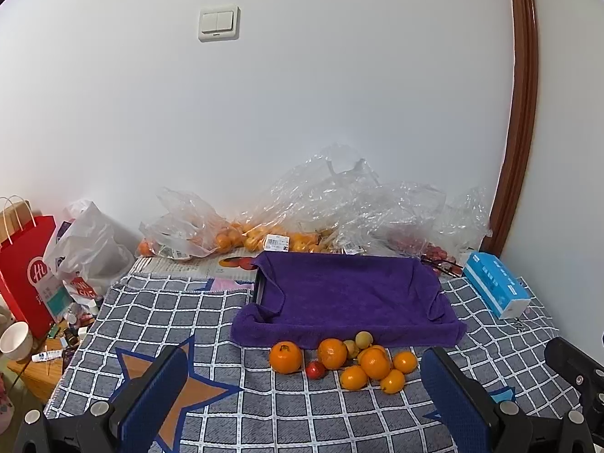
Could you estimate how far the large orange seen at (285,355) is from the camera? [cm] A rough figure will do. 34 cm
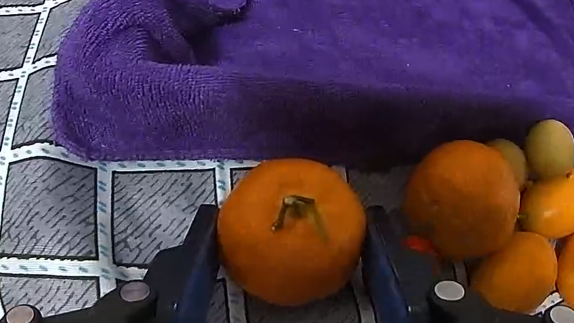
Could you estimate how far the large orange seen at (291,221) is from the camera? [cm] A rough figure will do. 10 cm
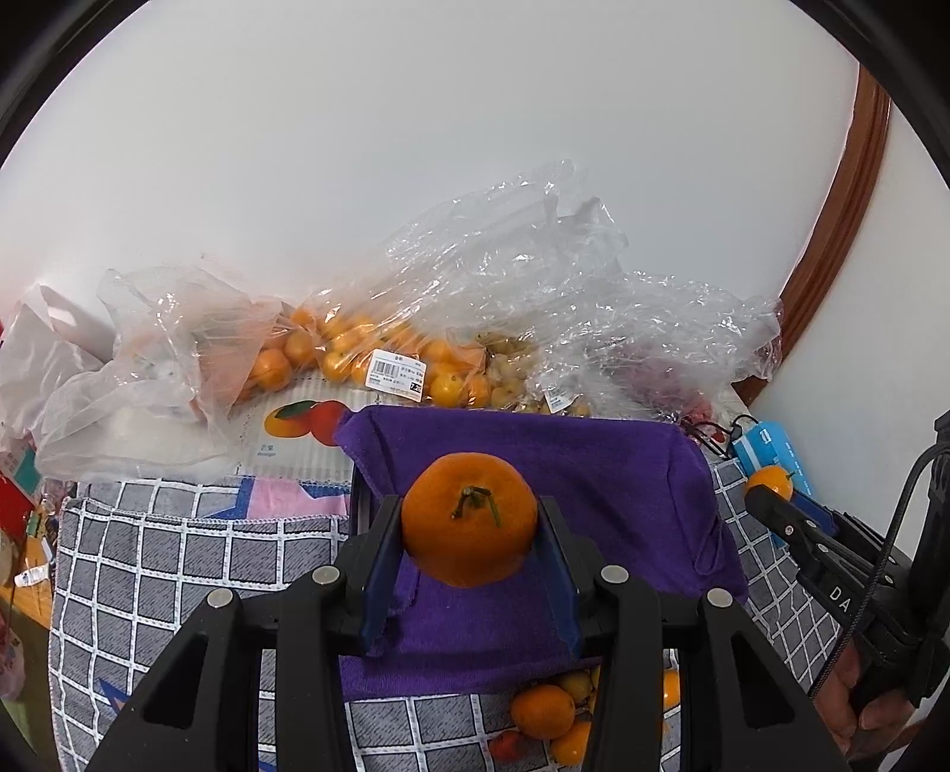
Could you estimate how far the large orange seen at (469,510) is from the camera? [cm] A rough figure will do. 10 cm
